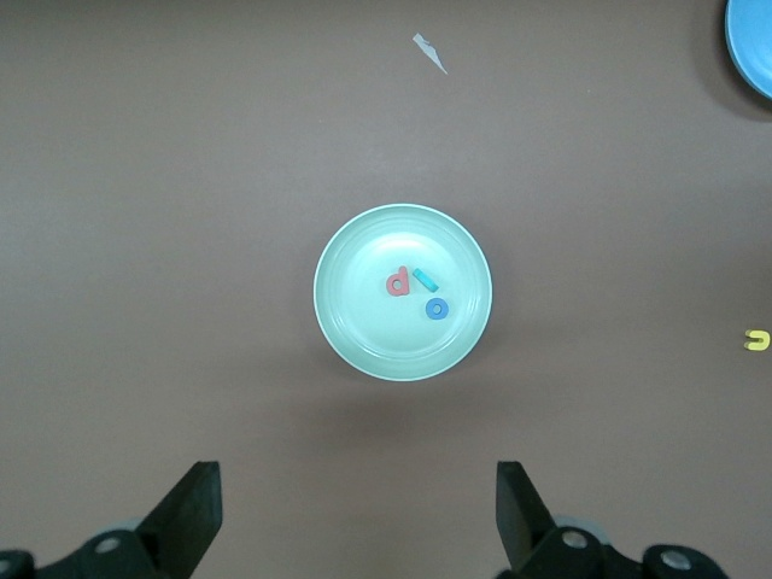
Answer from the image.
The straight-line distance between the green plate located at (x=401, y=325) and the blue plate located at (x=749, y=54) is 0.480 metres.
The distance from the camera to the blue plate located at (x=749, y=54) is 0.504 metres.
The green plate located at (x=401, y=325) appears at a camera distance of 0.540 metres.
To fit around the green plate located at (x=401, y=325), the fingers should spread 0.195 metres.
